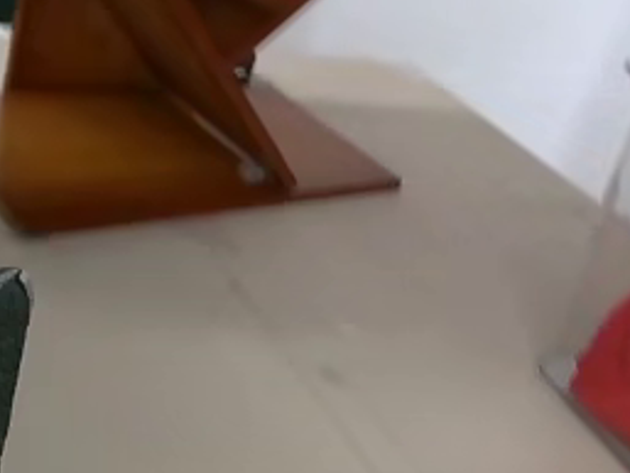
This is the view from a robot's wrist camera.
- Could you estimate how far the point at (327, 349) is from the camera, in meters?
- 0.505 m from the camera.
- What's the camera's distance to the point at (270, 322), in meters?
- 0.510 m or so.
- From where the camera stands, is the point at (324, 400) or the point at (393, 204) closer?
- The point at (324, 400), I think.
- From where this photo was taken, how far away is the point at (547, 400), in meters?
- Roughly 0.525 m.
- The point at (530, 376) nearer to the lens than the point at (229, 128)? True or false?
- true
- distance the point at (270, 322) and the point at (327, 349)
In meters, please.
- ~0.033 m
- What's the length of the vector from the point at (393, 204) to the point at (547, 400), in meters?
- ~0.196 m
